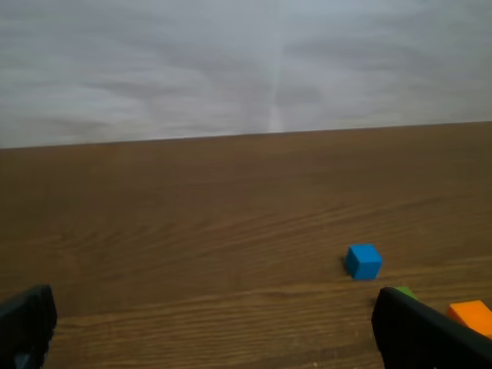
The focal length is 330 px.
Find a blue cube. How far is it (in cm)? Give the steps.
Pixel: (364, 257)
Opposite edges: (363, 244), (363, 279)
Apparent size = 279 − 244 = 35 px
True size ≈ 3.8 cm
Distance from the camera = focal length × true size ÷ apparent size = 330 × 3.8 ÷ 35 = 35.8 cm
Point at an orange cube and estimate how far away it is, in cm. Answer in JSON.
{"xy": [470, 313], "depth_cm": 23.9}
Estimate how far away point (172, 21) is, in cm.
54.6
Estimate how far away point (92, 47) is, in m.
0.55
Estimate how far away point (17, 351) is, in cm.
8.5
